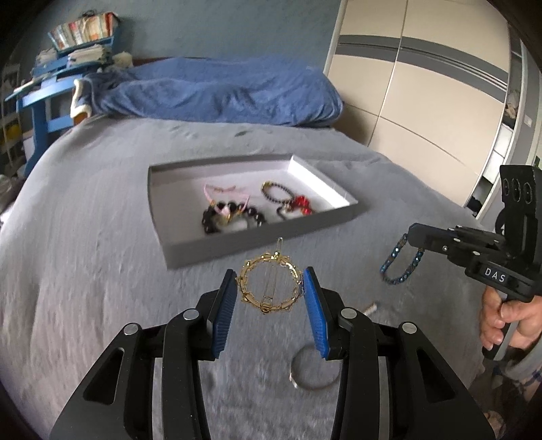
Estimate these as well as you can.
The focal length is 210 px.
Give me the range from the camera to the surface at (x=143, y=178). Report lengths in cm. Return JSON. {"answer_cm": 32.5}
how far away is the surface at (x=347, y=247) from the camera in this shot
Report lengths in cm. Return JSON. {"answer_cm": 28.0}
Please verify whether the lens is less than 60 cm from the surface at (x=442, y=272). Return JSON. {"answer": true}
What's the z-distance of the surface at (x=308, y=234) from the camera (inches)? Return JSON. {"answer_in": 11.3}
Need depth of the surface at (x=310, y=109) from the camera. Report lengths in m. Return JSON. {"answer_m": 0.922}
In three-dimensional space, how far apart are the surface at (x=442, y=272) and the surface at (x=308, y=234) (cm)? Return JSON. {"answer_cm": 25.8}
